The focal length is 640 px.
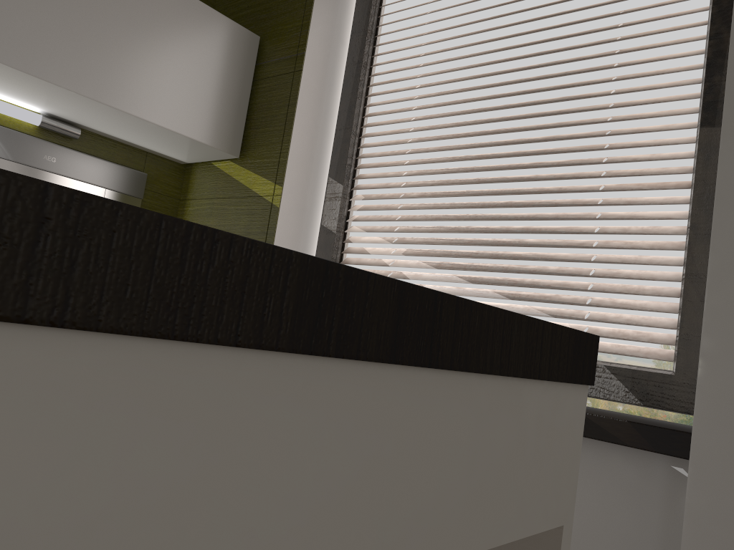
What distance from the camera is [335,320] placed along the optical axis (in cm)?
36

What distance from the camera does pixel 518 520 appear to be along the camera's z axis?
0.56 meters

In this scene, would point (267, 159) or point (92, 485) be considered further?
point (267, 159)

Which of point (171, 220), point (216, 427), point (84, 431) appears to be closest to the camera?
point (84, 431)

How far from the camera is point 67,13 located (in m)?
1.69

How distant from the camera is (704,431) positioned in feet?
3.44

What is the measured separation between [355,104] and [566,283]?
937 mm

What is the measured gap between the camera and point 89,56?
1.74 m

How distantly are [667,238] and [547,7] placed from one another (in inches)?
185

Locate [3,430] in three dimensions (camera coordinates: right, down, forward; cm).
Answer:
(-13, 6, 23)

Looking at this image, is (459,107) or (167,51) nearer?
(167,51)

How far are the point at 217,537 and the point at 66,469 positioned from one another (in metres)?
0.09

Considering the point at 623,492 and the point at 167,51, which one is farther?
the point at 167,51

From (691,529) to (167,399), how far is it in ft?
3.41

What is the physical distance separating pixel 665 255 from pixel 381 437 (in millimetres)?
12376

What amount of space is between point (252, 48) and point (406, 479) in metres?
2.00

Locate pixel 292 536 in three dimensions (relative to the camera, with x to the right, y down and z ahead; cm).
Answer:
(-4, 14, 35)

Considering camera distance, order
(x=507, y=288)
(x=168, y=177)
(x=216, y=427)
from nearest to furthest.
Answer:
(x=216, y=427) < (x=168, y=177) < (x=507, y=288)

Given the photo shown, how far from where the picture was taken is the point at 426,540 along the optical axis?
0.45m

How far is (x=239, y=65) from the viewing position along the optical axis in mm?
2124

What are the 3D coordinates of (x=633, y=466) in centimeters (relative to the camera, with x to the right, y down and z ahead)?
(51, 37, 121)

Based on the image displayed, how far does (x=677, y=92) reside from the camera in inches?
465

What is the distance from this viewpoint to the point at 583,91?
37.6 feet
